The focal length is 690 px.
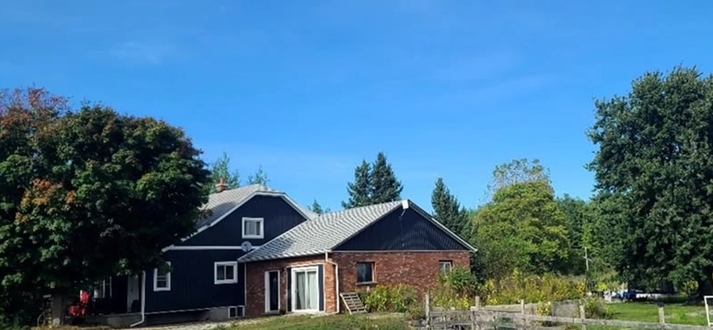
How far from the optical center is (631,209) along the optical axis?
33344mm

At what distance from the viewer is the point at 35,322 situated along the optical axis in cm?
2550

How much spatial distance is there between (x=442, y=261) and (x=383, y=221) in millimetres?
3726

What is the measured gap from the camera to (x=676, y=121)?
3298 centimetres

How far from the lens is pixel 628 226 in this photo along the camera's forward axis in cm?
3370

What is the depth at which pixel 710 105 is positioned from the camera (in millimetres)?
31707

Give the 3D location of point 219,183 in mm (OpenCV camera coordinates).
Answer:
(-8180, 1112, 41487)

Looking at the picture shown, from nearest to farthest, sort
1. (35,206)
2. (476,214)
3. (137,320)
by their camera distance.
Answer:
(35,206) < (137,320) < (476,214)

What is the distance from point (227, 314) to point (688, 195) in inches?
866

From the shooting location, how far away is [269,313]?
3049 centimetres

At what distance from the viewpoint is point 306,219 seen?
3583 cm

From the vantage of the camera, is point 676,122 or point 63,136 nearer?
point 63,136

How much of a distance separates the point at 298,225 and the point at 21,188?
1427cm

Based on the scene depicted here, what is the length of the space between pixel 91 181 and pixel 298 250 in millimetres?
9477

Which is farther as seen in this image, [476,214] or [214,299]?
[476,214]

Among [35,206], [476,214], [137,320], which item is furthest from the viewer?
[476,214]

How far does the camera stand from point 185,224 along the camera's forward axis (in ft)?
87.6

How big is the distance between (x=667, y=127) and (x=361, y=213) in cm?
1548

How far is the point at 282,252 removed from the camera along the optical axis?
30.7 m

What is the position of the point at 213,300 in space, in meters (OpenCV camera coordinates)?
(-6.44, 6.12, 31.36)

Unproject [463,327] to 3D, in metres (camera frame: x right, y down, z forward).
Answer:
(2.97, 4.52, 18.97)

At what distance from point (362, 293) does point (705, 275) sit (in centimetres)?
1655

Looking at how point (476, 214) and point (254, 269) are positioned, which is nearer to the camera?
point (254, 269)
